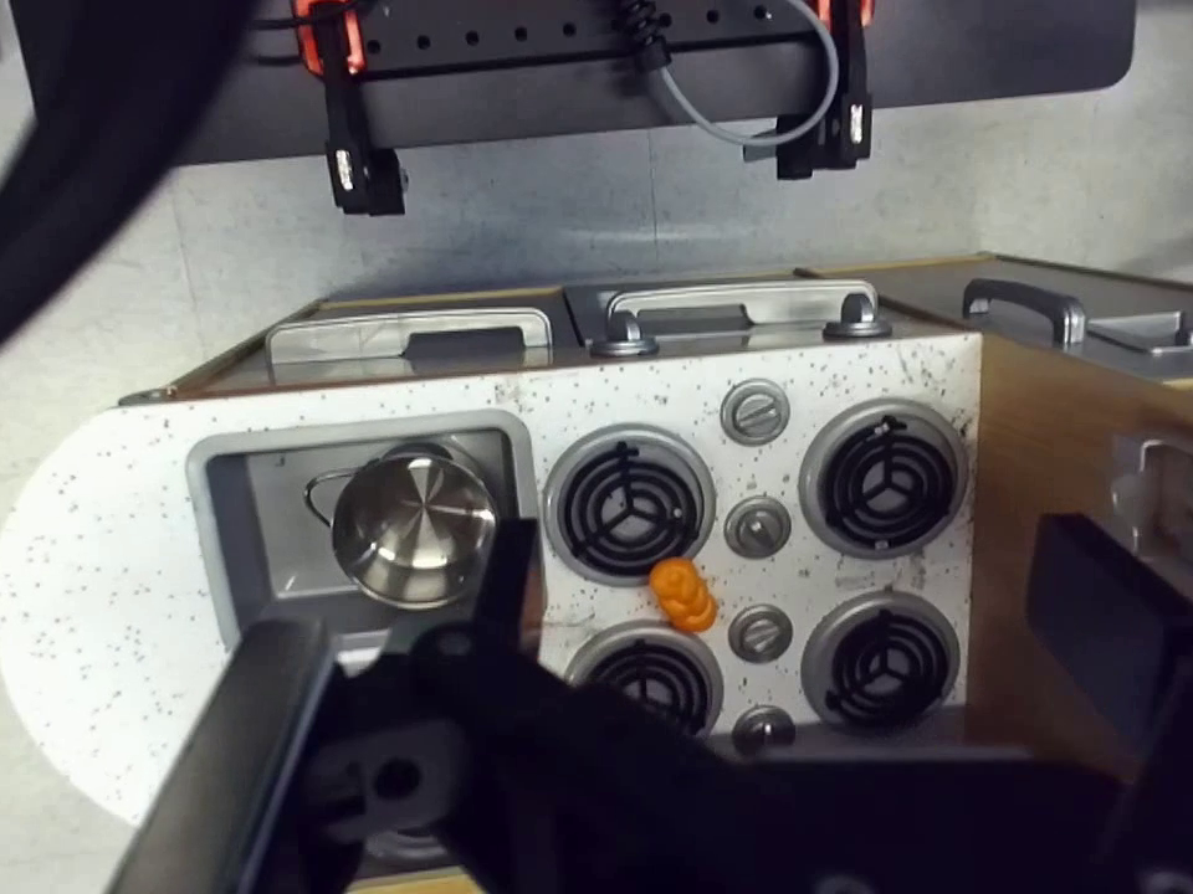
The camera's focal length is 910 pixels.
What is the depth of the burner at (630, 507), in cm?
72.9
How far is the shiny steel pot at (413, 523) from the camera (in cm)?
71.7
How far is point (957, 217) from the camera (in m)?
1.29
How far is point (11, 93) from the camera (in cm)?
110.0
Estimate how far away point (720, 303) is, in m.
0.81
